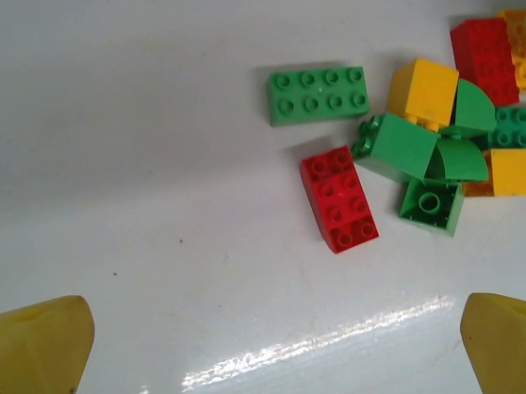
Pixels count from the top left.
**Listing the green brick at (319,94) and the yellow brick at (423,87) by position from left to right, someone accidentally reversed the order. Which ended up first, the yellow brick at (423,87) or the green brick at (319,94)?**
the yellow brick

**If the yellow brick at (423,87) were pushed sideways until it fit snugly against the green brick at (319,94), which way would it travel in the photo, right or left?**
left

